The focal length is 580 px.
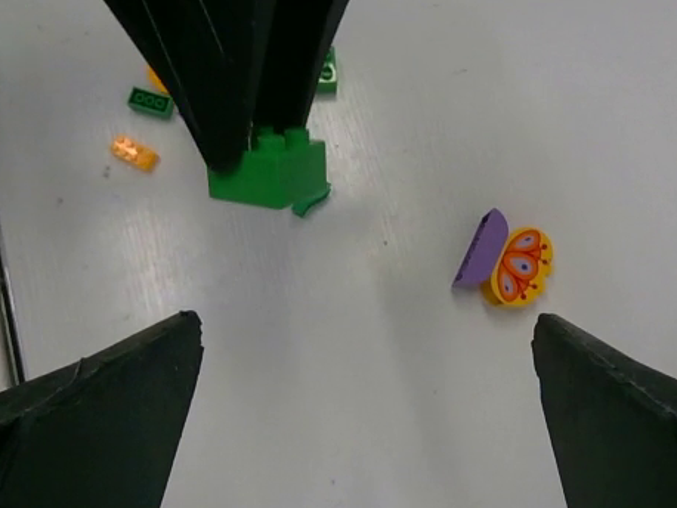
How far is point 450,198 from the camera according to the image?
1.537ft

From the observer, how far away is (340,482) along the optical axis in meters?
0.431

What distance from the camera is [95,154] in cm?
46.8

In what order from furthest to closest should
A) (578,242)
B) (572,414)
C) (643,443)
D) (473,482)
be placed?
(578,242) > (473,482) > (572,414) > (643,443)

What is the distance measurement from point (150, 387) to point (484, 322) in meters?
0.365

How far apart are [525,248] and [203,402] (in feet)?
0.877

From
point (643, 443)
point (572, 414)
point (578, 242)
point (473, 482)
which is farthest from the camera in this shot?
point (578, 242)

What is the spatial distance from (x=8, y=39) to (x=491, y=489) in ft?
1.704

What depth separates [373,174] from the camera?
0.470 metres

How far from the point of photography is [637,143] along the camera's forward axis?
0.481m

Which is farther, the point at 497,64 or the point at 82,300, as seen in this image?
the point at 497,64

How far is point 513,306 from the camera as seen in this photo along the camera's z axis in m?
0.426

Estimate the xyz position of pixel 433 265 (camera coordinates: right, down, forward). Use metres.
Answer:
(0.076, 0.009, 0.459)

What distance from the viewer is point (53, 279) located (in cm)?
45.2

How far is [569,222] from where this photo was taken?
0.468 m

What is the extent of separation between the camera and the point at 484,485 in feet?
1.419

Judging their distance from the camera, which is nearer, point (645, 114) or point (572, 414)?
point (572, 414)

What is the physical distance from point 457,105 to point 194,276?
0.255 metres

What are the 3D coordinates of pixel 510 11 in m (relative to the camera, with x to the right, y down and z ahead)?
(0.151, -0.214, 0.498)

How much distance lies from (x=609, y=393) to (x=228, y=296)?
1.247 feet

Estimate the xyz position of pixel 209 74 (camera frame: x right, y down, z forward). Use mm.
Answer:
(-42, -59, 195)

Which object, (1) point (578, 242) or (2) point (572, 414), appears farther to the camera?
(1) point (578, 242)

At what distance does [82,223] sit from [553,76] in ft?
1.328
